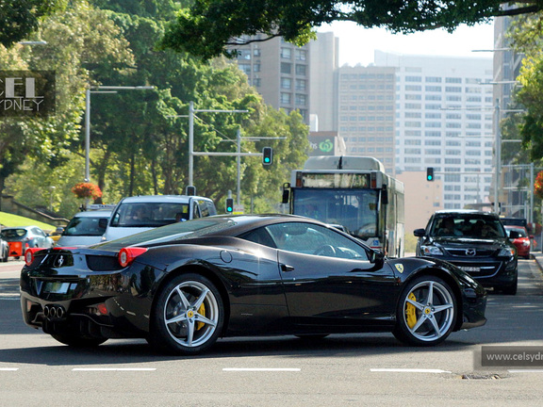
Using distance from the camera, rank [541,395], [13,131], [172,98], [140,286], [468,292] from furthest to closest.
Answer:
[172,98], [13,131], [468,292], [140,286], [541,395]

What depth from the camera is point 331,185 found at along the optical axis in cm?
2371

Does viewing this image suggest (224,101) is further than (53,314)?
Yes

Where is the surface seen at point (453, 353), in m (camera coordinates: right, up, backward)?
(1.63, -1.34, -9.68)

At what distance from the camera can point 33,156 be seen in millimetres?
47514

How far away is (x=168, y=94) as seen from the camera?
60.6 metres

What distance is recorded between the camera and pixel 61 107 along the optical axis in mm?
43881

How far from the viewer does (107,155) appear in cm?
6392

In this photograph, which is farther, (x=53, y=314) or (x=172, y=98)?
(x=172, y=98)

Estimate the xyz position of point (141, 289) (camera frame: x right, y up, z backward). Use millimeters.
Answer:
(-1063, -707, -8919)

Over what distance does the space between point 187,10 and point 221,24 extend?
1949 millimetres

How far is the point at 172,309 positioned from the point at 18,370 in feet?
4.61

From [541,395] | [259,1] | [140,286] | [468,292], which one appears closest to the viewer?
[541,395]

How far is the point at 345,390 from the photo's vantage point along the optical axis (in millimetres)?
7392

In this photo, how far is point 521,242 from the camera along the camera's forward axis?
152ft

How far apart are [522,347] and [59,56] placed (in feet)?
122

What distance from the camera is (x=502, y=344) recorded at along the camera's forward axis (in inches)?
414

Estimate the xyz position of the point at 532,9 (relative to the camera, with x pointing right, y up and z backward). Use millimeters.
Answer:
(5161, 3836, -21509)

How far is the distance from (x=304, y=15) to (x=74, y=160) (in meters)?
59.1

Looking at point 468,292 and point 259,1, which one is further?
point 259,1

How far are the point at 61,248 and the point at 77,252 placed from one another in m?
0.26

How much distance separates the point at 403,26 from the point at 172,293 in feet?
43.4

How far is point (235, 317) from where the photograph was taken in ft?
30.7
